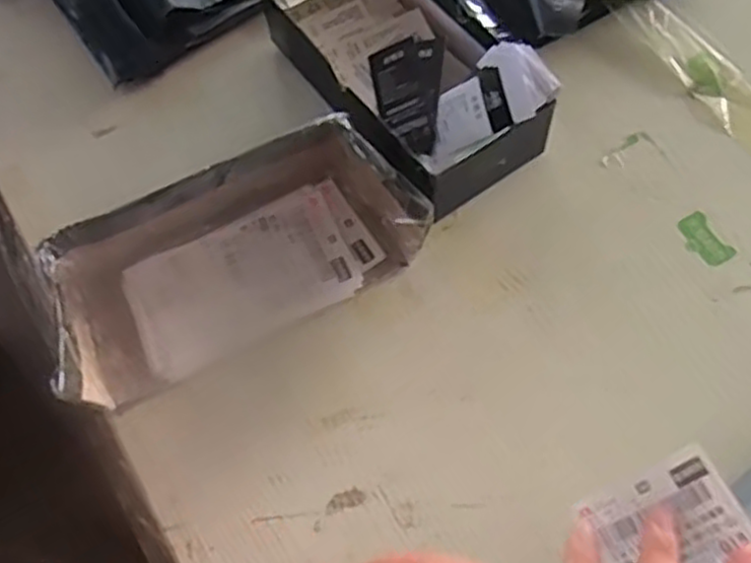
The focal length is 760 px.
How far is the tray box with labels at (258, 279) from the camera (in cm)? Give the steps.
Opposite edges: (54, 380), (429, 199)
Physical size ≈ 26.8 cm
Size in pixels = √((429 - 54)² + (380 - 199)²) = 416 px
Depth = focal length × physical size / size in pixels = 760 × 26.8 / 416 = 49.0 cm
